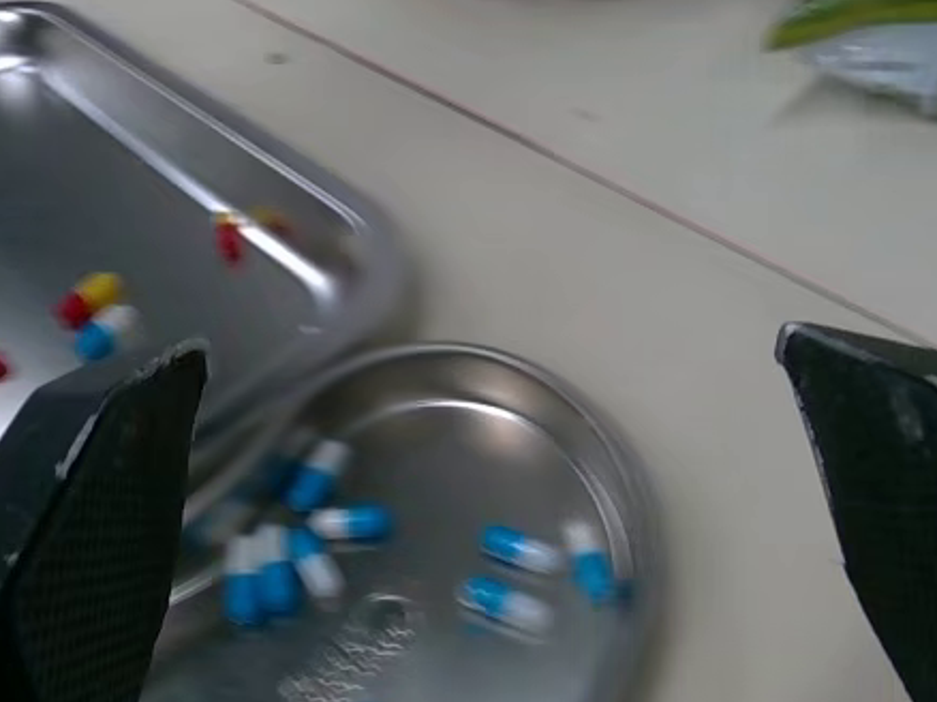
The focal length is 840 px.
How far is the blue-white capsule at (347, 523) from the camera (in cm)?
22.3
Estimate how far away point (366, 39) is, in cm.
39.6
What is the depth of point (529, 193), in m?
0.31
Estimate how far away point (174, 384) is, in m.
0.09
